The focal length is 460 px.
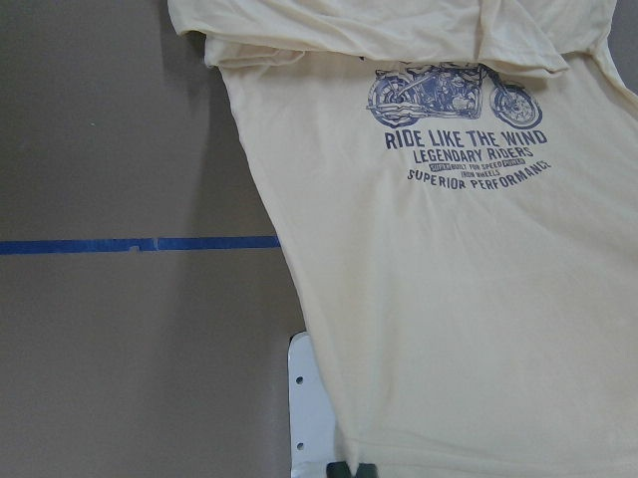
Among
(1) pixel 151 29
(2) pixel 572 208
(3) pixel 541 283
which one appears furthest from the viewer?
(2) pixel 572 208

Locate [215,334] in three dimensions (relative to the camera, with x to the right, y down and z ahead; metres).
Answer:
(-0.082, 0.073, 0.366)

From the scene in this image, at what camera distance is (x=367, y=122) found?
40.4cm

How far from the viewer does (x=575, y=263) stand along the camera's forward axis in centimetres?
41.1

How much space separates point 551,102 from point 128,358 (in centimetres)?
45.0

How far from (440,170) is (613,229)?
0.172 meters

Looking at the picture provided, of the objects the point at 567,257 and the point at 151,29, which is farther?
the point at 567,257

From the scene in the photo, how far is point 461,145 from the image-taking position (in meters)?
0.418

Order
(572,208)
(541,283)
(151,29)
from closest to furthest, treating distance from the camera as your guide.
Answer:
(151,29)
(541,283)
(572,208)

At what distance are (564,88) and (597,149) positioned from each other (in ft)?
0.228

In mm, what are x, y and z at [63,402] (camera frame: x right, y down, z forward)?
(-188, 118, 339)

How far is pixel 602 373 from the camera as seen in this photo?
1.204ft

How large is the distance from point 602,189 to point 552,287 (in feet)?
0.406

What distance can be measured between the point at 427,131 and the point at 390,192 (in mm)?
75

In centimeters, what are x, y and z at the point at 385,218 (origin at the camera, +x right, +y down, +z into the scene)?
(5.3, -1.9, 37.3)

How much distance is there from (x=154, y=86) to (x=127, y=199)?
92mm

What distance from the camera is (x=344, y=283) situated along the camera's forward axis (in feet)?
1.134

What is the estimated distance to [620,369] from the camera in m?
0.369

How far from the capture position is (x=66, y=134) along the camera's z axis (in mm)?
352

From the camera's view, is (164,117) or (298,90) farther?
(298,90)

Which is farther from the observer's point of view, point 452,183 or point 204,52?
point 452,183

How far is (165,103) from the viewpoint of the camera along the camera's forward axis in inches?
14.46

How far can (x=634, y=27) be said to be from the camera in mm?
473
